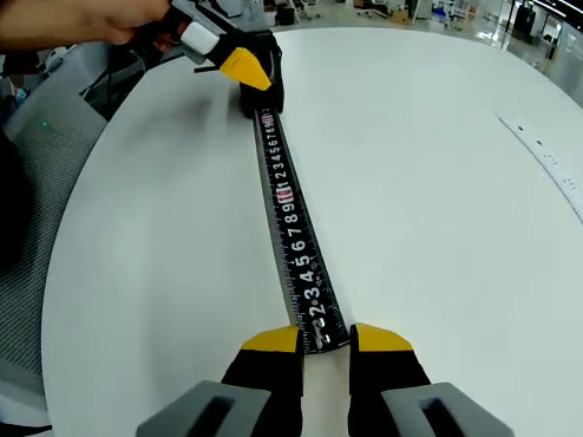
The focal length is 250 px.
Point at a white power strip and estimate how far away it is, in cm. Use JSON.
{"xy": [523, 130], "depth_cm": 25.5}
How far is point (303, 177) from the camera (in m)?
0.20
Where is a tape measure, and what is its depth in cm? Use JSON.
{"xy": [314, 307], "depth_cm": 11.4}
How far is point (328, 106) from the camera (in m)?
0.27
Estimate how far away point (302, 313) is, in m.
0.11
